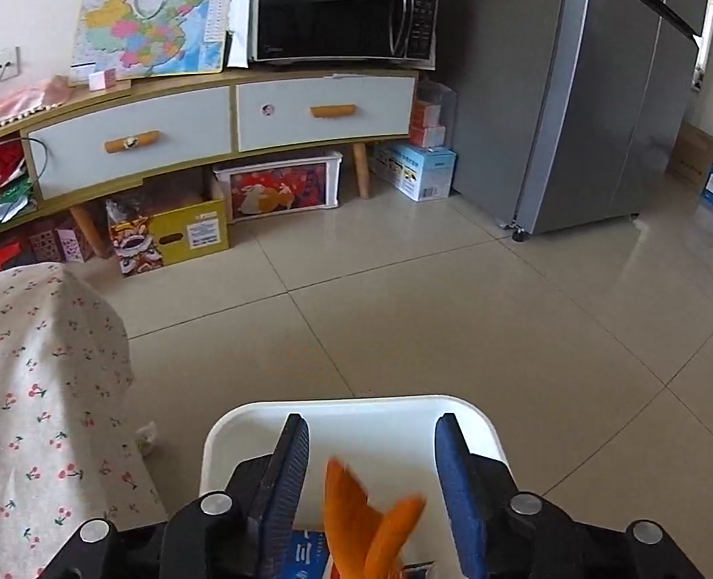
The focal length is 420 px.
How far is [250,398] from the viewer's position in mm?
632

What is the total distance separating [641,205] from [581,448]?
1186mm

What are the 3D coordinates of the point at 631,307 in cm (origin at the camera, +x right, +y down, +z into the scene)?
(70.0, 3.3, 89.0)

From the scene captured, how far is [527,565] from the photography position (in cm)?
5.8

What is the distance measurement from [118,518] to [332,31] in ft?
3.115

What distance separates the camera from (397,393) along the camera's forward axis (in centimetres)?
66.1

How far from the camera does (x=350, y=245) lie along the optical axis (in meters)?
1.006

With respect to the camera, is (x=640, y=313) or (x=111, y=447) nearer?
(x=111, y=447)

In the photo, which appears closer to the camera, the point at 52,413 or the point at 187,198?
the point at 52,413

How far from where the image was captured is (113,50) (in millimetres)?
781

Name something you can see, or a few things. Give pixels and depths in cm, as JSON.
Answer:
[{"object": "white bin", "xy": [348, 417], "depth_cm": 31.5}]

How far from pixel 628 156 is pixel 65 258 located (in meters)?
1.674

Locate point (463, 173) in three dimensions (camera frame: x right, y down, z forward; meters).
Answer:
(0.320, -0.356, 1.203)

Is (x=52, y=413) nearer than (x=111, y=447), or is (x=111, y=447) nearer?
(x=52, y=413)

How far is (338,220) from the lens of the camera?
1101mm

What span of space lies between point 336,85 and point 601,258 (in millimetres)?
874

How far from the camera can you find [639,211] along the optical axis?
131.9 centimetres

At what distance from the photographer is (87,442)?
230 mm
